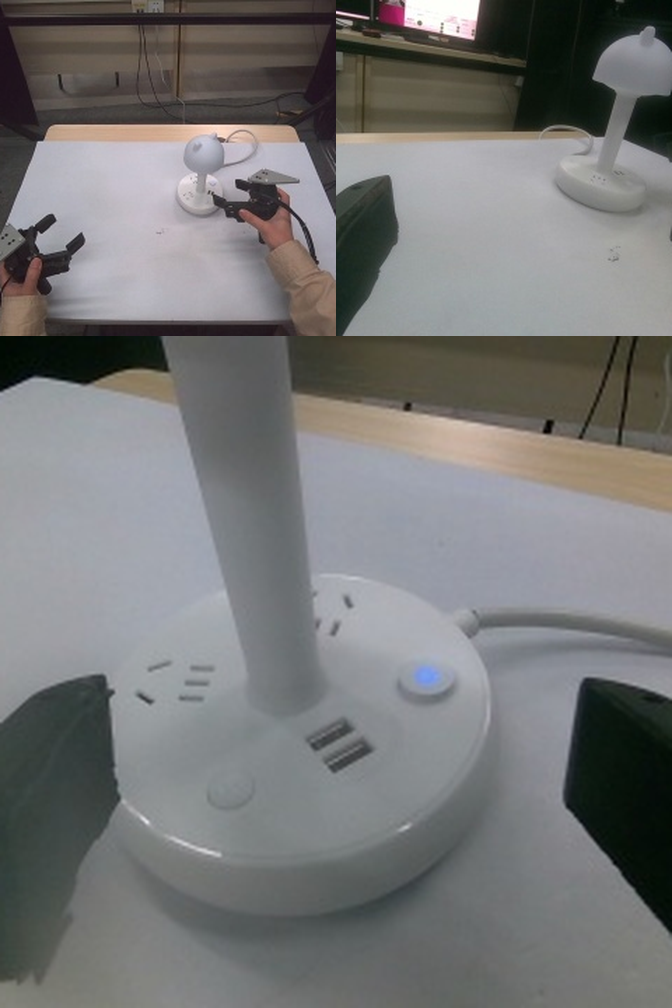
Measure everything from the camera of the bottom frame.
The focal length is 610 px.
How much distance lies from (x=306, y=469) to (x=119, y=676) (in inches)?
8.14

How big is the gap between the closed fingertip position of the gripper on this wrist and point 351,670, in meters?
0.065

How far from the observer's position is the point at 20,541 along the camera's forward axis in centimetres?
31.0

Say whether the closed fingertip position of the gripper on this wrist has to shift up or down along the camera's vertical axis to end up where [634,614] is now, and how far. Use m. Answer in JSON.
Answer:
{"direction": "up", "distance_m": 0.028}

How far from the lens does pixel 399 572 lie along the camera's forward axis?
26.5cm

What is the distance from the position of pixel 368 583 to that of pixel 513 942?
0.116m

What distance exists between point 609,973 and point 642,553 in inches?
7.05

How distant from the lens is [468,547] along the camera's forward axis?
0.903 ft

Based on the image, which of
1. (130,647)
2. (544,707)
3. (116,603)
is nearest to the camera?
(544,707)

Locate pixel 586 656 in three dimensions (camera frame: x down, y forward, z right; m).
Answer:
(-0.005, 0.220, 0.087)

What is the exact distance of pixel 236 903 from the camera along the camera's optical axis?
145 mm

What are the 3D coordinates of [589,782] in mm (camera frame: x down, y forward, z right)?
(16, 94, 37)

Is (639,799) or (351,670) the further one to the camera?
(351,670)

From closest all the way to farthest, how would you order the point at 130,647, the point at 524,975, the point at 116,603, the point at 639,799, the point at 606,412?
the point at 639,799, the point at 524,975, the point at 130,647, the point at 116,603, the point at 606,412

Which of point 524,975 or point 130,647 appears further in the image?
point 130,647

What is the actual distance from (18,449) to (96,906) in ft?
1.195

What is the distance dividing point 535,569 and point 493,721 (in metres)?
0.114

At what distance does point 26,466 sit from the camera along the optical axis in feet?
1.257

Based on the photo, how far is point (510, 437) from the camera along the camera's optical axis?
0.397 meters

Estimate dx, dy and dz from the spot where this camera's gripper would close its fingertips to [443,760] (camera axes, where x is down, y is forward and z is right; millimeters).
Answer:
(15, 41, 27)

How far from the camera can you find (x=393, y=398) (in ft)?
4.934

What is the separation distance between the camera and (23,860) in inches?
2.57

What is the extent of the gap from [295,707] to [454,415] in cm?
145.1

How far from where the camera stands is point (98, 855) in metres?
0.171

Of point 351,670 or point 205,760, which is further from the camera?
point 351,670

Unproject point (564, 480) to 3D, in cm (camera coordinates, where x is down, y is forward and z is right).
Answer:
(-10.8, 35.4, 12.8)

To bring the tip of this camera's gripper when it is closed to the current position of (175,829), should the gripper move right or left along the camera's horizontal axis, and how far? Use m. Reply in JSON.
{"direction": "left", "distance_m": 0.038}
